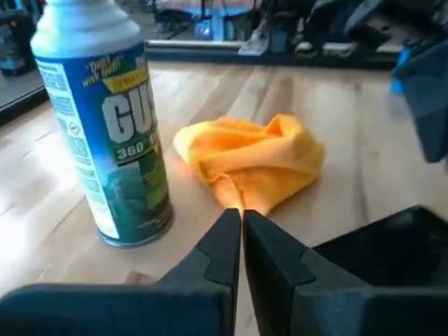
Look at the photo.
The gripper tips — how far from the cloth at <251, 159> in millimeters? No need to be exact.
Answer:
Approx. 148 millimeters
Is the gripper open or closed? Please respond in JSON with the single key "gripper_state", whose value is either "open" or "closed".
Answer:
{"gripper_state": "closed"}
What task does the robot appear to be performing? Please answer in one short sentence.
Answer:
The robot appears to be manipulating an orange cloth on a wooden table.
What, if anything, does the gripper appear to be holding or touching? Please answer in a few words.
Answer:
An orange cloth, at the fingertips.
